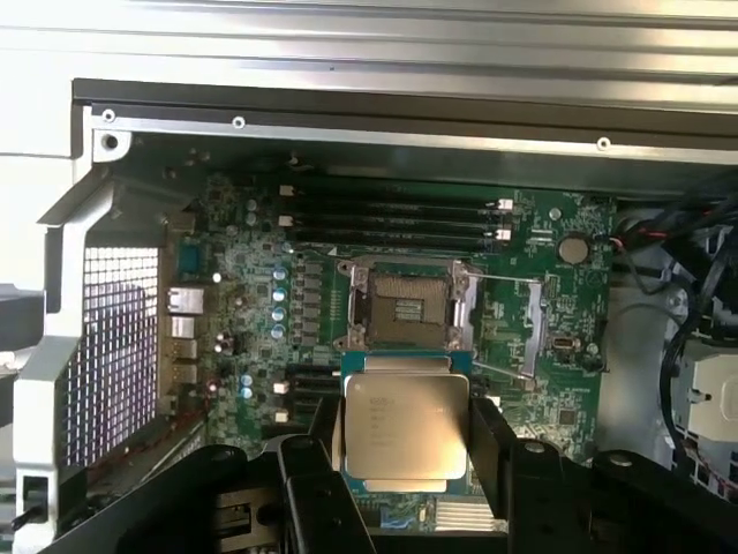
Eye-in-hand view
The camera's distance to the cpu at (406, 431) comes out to 14.4 centimeters.
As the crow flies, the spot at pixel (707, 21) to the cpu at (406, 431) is 17.9 centimeters.
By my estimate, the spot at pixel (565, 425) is 33.3 centimeters from the camera.
